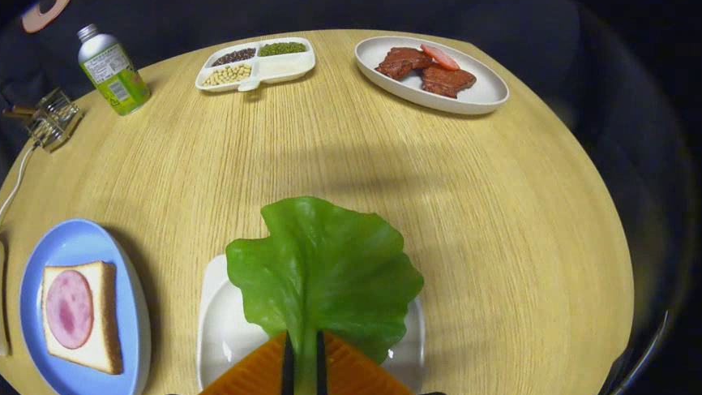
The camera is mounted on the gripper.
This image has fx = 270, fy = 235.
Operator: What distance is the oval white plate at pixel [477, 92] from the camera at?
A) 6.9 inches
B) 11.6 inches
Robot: B
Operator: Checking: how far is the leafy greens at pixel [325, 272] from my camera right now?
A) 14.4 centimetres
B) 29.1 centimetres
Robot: A
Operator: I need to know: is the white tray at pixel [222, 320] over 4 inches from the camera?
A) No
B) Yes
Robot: B
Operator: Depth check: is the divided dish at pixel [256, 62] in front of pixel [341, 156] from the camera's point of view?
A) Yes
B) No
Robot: B
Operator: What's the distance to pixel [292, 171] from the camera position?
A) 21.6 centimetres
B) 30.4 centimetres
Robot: A
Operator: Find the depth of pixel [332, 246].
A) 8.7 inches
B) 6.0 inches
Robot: B
